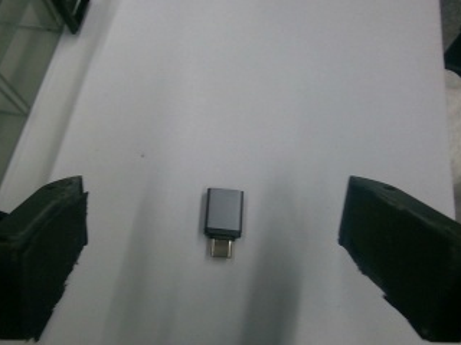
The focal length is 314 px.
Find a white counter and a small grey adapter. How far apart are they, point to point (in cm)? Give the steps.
White counter: at (284, 86), depth ≈ 14.8 cm
Small grey adapter: at (223, 219), depth ≈ 12.1 cm
Difference across the image ≈ 6.7 cm
Depth difference = 14.8 − 12.1 = 2.7 cm
Total distance = √(difference across the image² + depth difference²) = √(6.7² + 2.7²) = 7.2 cm
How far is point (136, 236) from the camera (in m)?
0.128
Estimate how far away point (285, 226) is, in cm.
12.8
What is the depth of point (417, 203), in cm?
7.4
